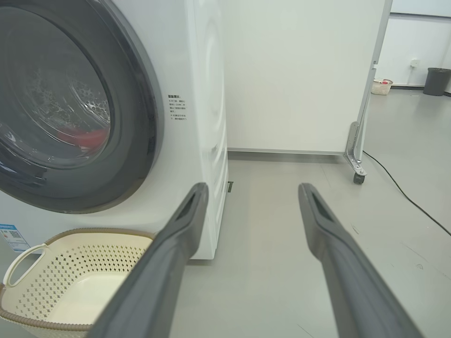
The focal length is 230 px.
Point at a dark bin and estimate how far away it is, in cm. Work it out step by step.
Position in the image: (440, 81)
Edges: (435, 95), (441, 68)
Apparent size = √((441 - 435)² + (95 - 68)²) = 28 px
True size ≈ 26.5 cm
Distance from the camera = focal length × true size / apparent size = 230 × 26.5 / 28 = 217.7 cm
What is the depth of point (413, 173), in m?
1.089
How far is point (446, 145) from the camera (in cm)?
137.7
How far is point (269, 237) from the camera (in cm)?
73.8
